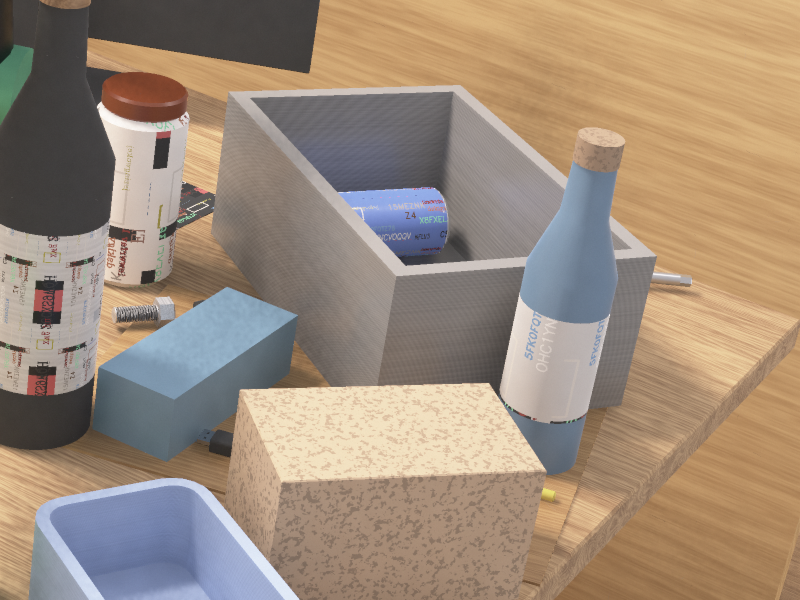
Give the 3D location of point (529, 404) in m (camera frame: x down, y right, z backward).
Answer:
(0.068, 0.084, -1.272)

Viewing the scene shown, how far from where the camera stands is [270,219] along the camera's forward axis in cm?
142.7

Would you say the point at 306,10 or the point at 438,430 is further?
the point at 306,10

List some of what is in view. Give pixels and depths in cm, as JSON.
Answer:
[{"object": "jar", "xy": [144, 174], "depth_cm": 139.1}, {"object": "plug", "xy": [217, 441], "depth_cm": 125.0}]

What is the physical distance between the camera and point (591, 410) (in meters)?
1.38

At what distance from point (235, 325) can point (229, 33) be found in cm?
43.2

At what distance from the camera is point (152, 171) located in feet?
4.57

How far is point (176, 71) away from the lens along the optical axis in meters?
2.02

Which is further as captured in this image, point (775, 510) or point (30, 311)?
point (775, 510)

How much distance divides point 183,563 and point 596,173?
13.65 inches

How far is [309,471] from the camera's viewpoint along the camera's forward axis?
108.2 centimetres

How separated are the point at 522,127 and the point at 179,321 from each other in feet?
2.02

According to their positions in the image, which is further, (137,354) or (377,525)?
(137,354)

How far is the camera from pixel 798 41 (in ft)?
5.49

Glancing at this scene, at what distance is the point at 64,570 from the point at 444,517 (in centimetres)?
21.9

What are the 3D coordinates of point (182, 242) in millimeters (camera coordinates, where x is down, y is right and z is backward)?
(-45, -169, -1518)

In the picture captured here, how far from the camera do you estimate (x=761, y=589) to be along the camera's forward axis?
1.87 meters

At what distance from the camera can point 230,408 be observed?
1.29 meters
